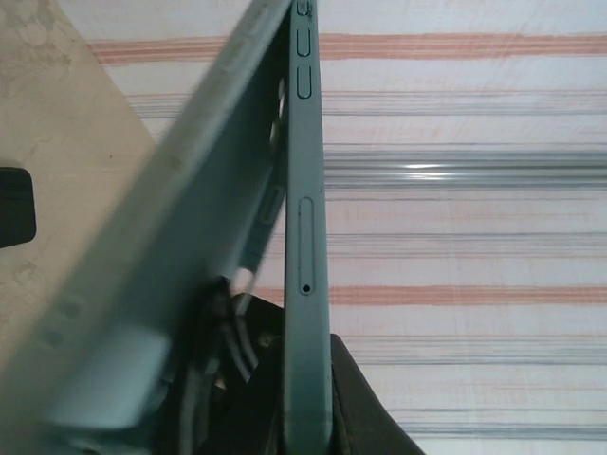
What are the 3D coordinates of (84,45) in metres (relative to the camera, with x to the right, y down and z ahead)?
(-0.280, -0.235, 0.477)

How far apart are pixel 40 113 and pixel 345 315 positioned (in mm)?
542

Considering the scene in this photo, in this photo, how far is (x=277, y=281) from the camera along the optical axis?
2.286ft

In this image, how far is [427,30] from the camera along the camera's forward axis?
1.518 ft

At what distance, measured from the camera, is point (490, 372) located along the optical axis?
0.64 m

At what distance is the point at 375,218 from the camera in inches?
29.04

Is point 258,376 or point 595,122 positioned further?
point 595,122

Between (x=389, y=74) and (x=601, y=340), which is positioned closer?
(x=389, y=74)

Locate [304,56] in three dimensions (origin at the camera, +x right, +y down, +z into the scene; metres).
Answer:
(0.002, -0.049, 0.108)

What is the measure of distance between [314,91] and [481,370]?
2.256ft

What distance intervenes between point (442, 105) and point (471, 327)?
39.4cm

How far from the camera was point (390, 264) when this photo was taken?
0.71m

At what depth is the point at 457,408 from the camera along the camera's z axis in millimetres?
622

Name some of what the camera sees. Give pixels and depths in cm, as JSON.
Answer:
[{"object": "teal phone", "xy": [305, 190], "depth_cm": 8.7}]

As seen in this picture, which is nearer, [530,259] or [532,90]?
[532,90]

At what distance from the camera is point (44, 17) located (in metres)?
0.40

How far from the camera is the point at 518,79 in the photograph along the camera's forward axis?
0.54 m

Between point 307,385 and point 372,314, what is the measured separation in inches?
25.03
